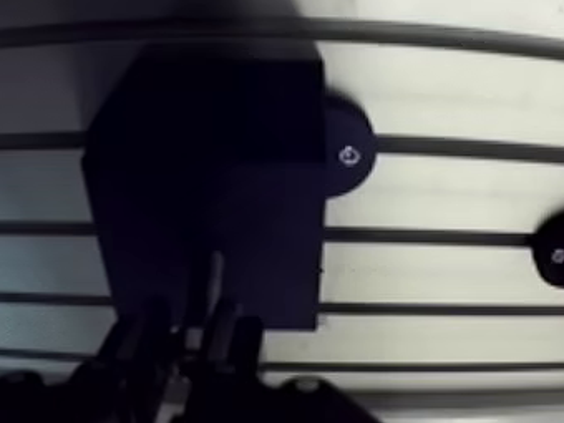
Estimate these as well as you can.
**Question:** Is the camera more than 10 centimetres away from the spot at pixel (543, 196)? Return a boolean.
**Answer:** True

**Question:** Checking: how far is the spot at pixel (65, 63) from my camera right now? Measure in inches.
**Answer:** 9 inches.

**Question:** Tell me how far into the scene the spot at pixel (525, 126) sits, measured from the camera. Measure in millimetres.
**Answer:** 251 millimetres.

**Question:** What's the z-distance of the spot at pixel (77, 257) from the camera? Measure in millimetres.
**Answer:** 306 millimetres.

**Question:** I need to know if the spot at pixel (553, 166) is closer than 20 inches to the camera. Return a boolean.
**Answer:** True

